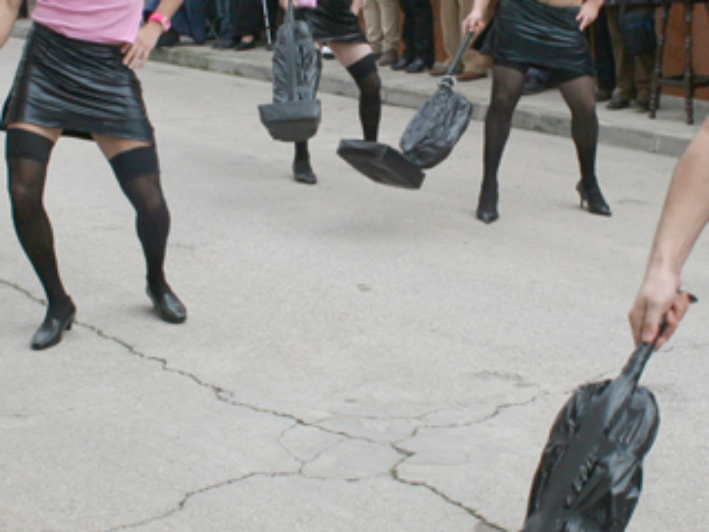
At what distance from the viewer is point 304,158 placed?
28.3ft

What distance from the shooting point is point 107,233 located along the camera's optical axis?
7.29m

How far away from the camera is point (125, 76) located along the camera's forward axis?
18.3 feet

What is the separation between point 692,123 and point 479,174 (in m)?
2.27

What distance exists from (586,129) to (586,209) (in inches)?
18.7

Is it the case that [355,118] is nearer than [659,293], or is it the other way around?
[659,293]

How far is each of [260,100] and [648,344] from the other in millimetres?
9964

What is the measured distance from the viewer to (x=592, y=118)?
25.1 feet

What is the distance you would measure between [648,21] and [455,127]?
414 centimetres

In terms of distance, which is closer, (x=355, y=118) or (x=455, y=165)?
(x=455, y=165)

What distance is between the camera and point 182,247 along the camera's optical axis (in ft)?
23.1

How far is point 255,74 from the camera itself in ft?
46.8

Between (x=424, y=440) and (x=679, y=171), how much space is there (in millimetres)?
1983

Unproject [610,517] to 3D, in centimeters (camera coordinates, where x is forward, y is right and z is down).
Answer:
(244, 40, 39)

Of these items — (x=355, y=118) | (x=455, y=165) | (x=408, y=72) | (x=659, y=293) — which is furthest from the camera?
(x=408, y=72)

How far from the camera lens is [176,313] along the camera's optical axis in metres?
5.78

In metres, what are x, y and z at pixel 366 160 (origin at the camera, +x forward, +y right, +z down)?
(7.24, 0.06, -0.49)

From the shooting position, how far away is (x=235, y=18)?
51.4 ft

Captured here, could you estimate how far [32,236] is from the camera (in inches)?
215

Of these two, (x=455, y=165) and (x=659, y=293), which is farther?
(x=455, y=165)

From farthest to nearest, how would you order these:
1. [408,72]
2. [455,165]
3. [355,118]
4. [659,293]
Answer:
1. [408,72]
2. [355,118]
3. [455,165]
4. [659,293]

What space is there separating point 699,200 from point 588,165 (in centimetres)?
514

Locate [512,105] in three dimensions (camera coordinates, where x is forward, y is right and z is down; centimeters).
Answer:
(774, 79, -80)
